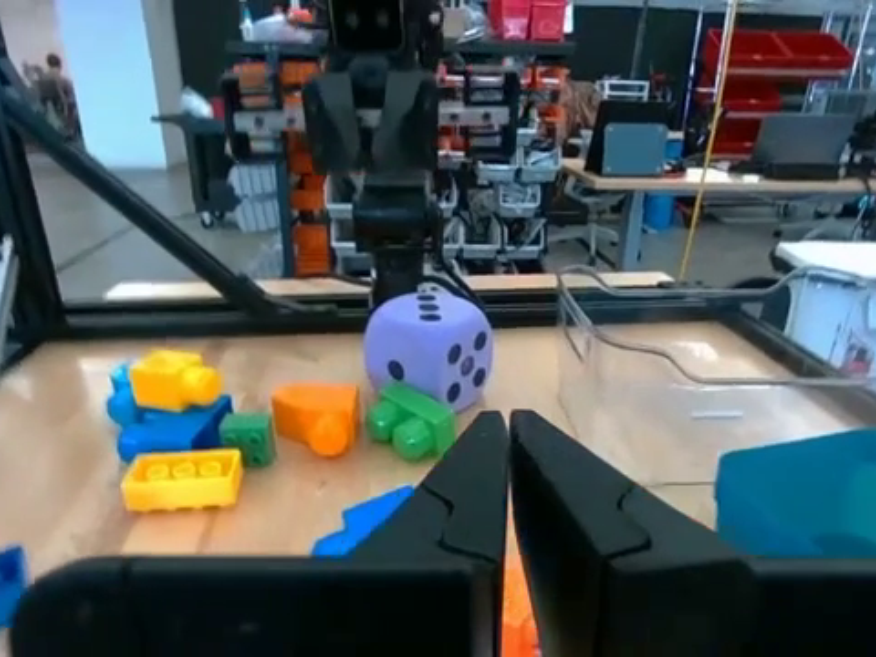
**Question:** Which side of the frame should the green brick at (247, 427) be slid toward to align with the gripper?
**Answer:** right

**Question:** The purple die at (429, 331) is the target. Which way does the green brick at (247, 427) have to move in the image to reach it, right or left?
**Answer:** right

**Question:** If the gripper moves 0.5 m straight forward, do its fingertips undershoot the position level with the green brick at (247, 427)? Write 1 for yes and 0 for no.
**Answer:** 0

